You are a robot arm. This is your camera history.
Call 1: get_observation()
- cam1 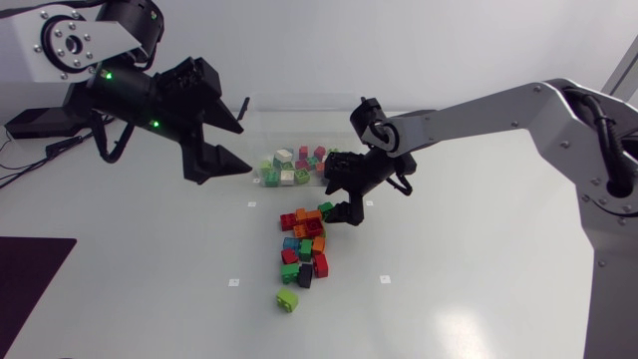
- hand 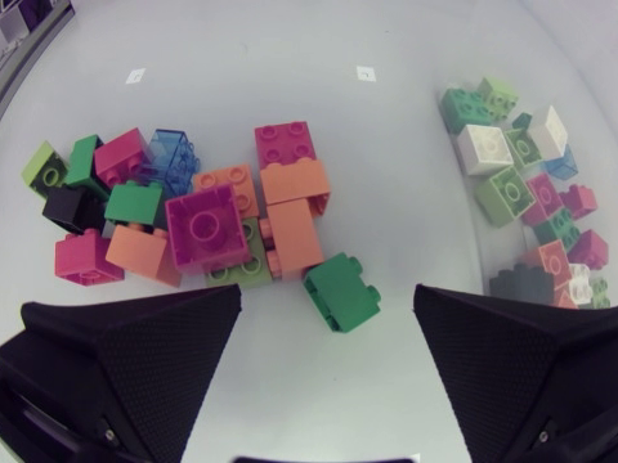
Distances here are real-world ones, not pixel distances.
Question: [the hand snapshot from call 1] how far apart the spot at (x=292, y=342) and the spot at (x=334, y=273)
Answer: Approximately 4.8 cm.

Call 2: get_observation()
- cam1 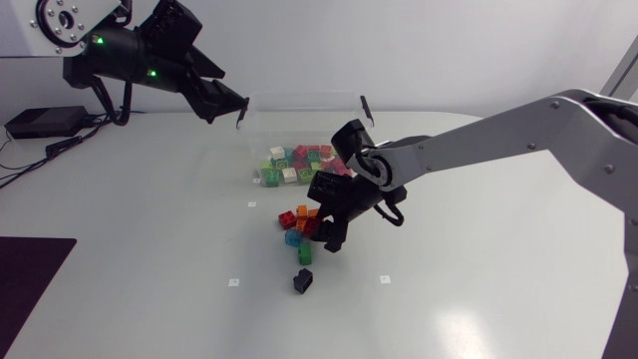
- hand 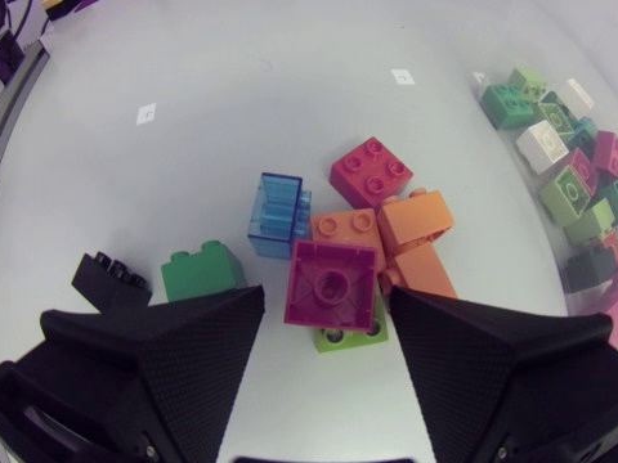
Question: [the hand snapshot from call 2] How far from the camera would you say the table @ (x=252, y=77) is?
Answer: Approximately 19.3 cm.

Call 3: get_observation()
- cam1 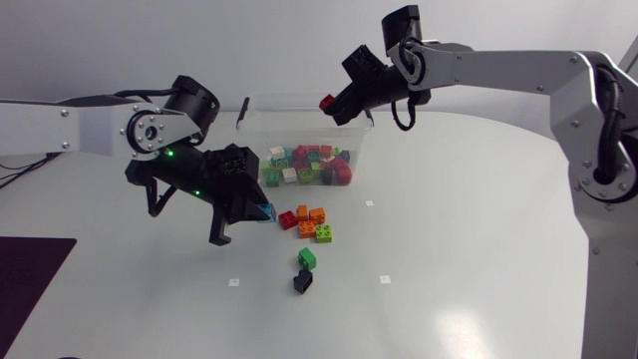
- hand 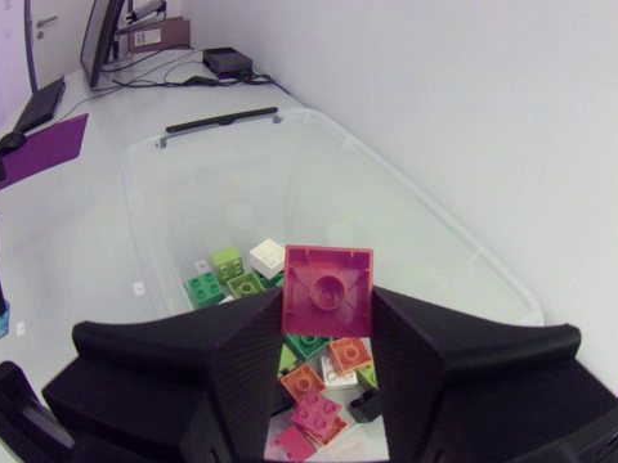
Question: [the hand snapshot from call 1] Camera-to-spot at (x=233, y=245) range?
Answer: Approximately 12.1 cm.

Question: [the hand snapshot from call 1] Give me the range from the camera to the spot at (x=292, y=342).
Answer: Approximately 14.4 cm.

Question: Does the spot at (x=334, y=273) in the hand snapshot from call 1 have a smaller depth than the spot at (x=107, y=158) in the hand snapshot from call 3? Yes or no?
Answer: Yes.

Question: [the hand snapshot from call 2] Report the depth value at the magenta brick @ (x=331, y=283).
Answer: Approximately 10.9 cm.

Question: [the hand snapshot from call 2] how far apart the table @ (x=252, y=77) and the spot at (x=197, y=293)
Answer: Approximately 16.1 cm.

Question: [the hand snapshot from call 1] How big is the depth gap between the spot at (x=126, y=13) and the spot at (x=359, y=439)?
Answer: Approximately 10.5 cm.

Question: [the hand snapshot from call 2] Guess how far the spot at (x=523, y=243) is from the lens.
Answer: Approximately 15.3 cm.

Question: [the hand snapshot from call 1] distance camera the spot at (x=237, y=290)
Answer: Approximately 11.0 cm.

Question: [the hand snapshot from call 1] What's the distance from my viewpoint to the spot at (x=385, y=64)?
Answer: Approximately 21.9 cm.

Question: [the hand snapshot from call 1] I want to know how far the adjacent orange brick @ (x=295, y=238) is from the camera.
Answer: Approximately 12.9 cm.

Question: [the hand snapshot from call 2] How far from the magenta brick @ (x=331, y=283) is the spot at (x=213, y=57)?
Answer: Approximately 20.8 cm.

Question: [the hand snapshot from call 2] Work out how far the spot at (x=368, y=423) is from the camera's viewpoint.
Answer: Approximately 12.2 cm.

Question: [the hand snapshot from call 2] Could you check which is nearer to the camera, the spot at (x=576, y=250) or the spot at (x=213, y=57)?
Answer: The spot at (x=576, y=250).

